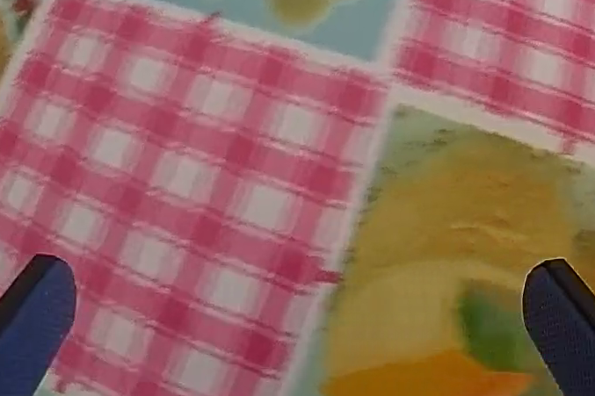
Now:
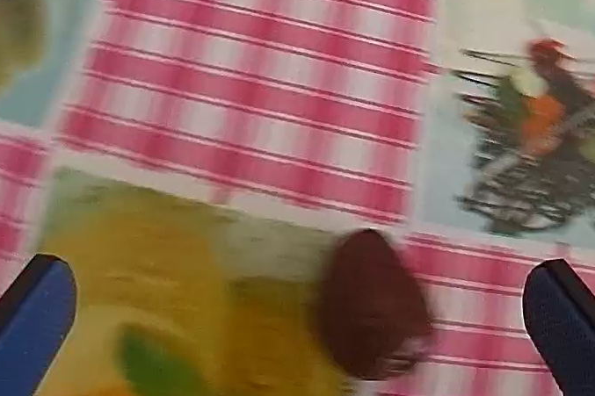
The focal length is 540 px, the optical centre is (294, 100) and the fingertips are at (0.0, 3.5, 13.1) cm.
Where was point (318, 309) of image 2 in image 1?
out of view
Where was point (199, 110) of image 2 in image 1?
[538, 57]
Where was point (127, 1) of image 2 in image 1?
out of view
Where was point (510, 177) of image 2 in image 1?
out of view
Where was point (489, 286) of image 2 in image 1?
out of view
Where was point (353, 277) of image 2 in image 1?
out of view
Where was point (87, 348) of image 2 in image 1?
[424, 307]
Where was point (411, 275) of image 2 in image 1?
out of view
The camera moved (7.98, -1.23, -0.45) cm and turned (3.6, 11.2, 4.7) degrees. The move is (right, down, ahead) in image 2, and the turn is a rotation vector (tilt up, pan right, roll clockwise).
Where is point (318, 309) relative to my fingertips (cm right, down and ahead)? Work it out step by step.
In image 1: out of view, so can't triangulate
Depth ≈ 14.9 cm
Right of the camera ≈ 0.7 cm
Down from the camera ≈ 6.1 cm
From the fingertips = (right, down, depth) − fingertips = (0.7, 6.1, 14.9) − (0.0, 3.5, 13.1) = (0.7, 2.6, 1.8) cm
Between the fingers? no
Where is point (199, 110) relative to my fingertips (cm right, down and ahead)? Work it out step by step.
In image 1: (538, 57)
Lens distortion: too large to triangulate
Depth ≈ 18.5 cm
Right of the camera = (x − centre x) × depth ÷ focal length = (199 − 294) × 18.5 ÷ 540 = -3.3 cm
Down from the camera = (y − centre y) × depth ÷ focal length = (110 − 100) × 18.5 ÷ 540 = 0.3 cm
From the fingertips = (right, down, depth) − fingertips = (-3.3, 0.3, 18.5) − (0.0, 3.5, 13.1) = (-3.3, -3.2, 5.4) cm
Between the fingers? no
